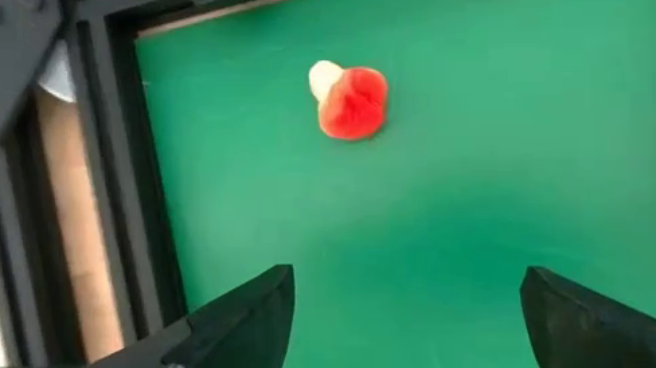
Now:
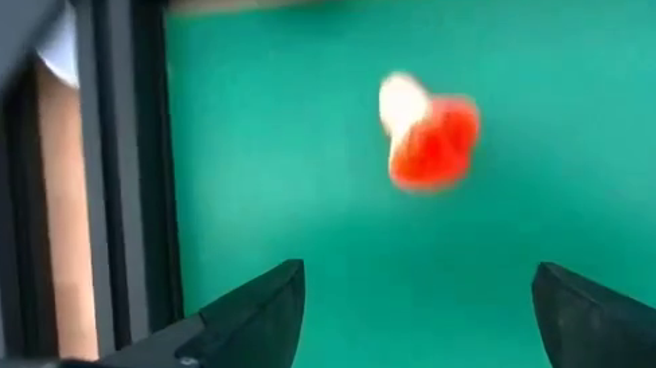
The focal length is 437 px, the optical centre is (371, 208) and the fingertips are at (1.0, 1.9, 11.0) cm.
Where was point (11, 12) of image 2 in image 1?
[16, 55]
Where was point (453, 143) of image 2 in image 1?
[366, 96]
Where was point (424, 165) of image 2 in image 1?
[346, 118]
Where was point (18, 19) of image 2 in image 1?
[22, 59]
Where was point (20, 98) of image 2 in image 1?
[27, 122]
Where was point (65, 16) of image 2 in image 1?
[58, 52]
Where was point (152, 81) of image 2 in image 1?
[133, 95]
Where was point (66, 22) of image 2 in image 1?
[59, 56]
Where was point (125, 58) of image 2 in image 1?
[109, 76]
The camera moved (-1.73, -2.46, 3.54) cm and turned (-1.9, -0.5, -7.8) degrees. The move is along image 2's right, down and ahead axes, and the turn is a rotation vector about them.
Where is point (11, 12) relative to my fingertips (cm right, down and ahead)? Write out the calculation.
Same point in image 1: (16, 55)
Lens distortion: small
Without the rotation = (16, 55) rotated by (1.9, 0.5, 7.8) degrees = (42, -7)
Disparity in x = 42 - 11 = 31 px
Pixels from centre = 42 - 371 = -329 px
Depth = (focal length * move right - pixels from centre * move ahead) / disparity = (437 * (-1.73) - (-329) * 3.54) / 31 = (-756.01 - (-1164.66)) / 31 = 408.65 / 31 = 13.2 cm
Right of the camera ≈ -11.1 cm
Down from the camera ≈ -6.0 cm
From the fingertips = (right, down, depth) - fingertips = (-11.1, -6.0, 13.2) - (1.0, 1.9, 11.0) = (-12.1, -7.9, 2.2) cm
Between the fingers? no
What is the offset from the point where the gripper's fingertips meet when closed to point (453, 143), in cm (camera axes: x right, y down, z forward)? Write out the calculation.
Same point in image 1: (366, 96)
Lens distortion: small
Without the rotation = (366, 96) rotated by (1.9, 0.5, 7.8) degrees = (386, 81)
Disparity in x = 386 - 453 = -67 px
Pixels from centre = 386 - 371 = 15 px
Depth = (focal length * move right - pixels from centre * move ahead) / disparity = (437 * (-1.73) - 15 * 3.54) / (-67) = (-756.01 - 53.1) / (-67) = -809.11 / (-67) = 12.1 cm
Right of the camera = (x - centre x) * depth / focal length = (453 - 371) * 12.1 / 437 = 2.3 cm
Down from the camera = (y - centre y) * depth / focal length = (143 - 208) * 12.1 / 437 = -1.8 cm
From the fingertips = (right, down, depth) - fingertips = (2.3, -1.8, 12.1) - (1.0, 1.9, 11.0) = (1.3, -3.7, 1.1) cm
Between the fingers? no
